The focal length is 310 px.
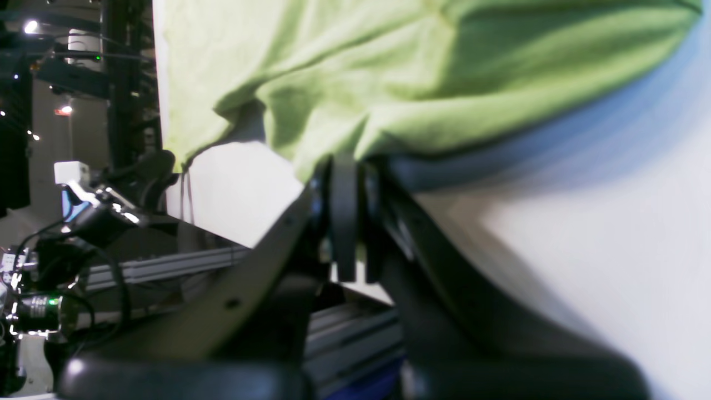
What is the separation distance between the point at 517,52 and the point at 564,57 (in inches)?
0.49

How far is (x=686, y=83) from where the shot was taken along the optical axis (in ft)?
0.215

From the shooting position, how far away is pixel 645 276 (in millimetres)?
73

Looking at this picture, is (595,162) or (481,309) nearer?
(481,309)

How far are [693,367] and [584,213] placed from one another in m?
0.041

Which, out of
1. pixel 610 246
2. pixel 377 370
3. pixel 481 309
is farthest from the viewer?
pixel 377 370

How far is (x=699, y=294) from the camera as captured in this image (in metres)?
0.066

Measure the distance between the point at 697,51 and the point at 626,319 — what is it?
0.211 ft

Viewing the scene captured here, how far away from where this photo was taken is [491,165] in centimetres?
10.2

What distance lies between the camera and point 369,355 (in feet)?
1.017

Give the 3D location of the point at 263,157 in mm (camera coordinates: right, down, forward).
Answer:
(-74, -34, 241)

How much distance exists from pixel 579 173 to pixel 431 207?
0.049m

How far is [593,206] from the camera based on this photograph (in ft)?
0.264

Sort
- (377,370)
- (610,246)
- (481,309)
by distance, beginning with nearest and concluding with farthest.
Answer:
1. (481,309)
2. (610,246)
3. (377,370)

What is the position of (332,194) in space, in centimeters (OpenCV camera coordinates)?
(-0.8, -0.2, 9.6)

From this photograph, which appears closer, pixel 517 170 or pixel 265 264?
pixel 265 264

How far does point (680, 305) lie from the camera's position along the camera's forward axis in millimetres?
69

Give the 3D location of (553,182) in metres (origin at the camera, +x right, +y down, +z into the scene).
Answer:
(0.057, -0.005, 0.088)

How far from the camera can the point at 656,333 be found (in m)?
0.073

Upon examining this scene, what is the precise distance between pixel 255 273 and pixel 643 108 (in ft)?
0.323

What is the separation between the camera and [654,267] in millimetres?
72

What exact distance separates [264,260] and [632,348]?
0.095m
